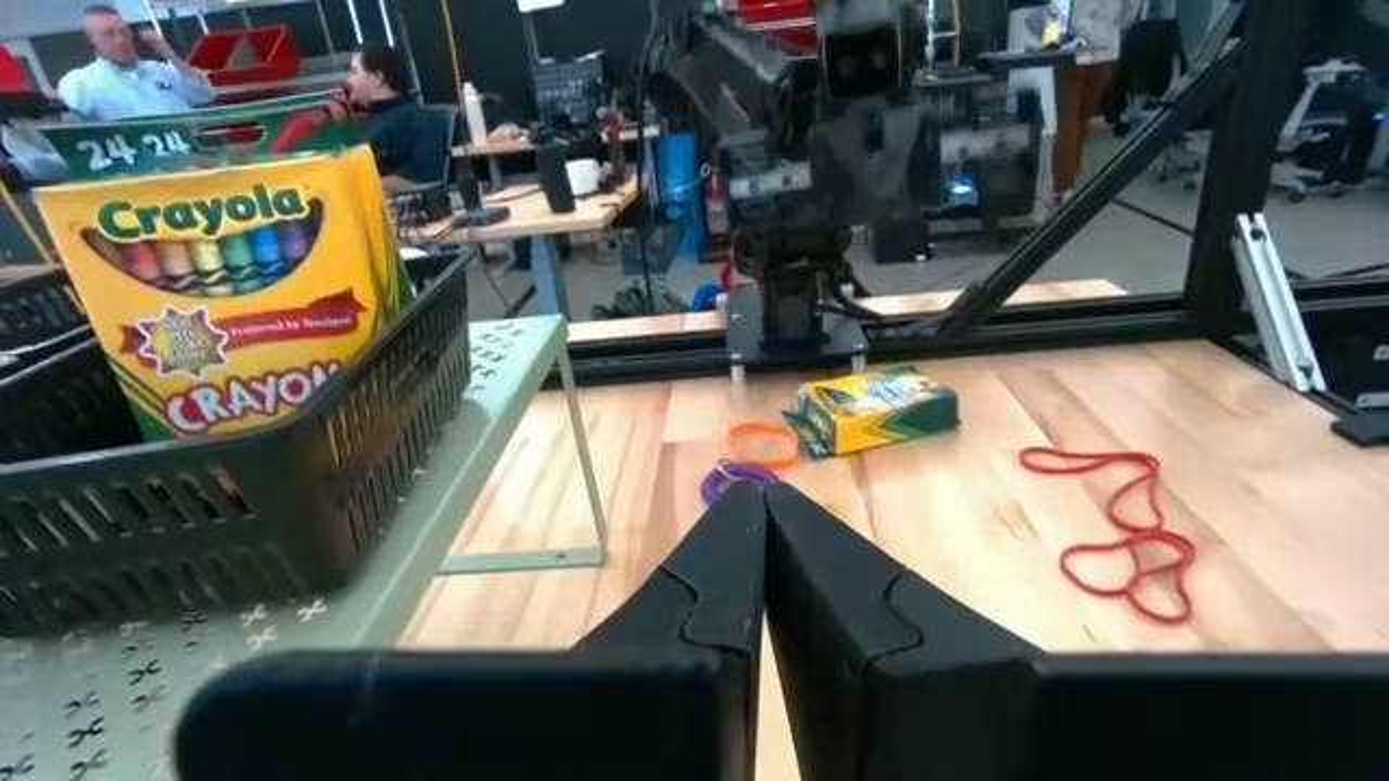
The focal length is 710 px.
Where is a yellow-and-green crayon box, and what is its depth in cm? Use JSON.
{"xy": [880, 408], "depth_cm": 50.5}
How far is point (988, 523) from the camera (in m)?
0.415
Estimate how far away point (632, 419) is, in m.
0.584
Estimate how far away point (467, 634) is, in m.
0.378
